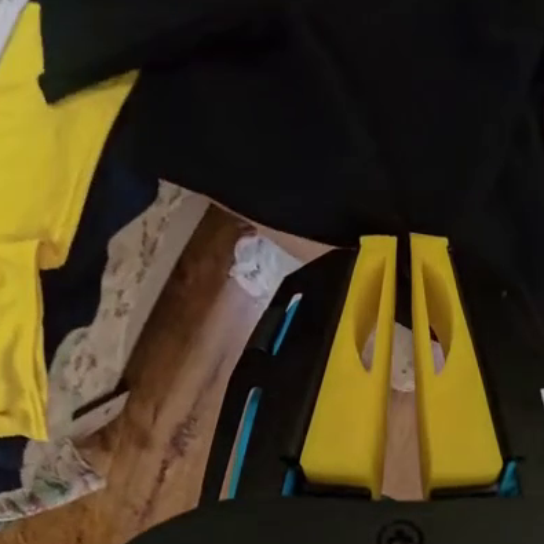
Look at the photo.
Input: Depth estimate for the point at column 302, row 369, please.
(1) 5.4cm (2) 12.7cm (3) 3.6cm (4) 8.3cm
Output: 4
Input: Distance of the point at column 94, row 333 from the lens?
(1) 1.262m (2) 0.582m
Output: 2
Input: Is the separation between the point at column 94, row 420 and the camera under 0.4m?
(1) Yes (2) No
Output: 2
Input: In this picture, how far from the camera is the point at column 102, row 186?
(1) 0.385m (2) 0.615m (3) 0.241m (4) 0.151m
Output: 1
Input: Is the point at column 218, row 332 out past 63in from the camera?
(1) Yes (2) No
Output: 2
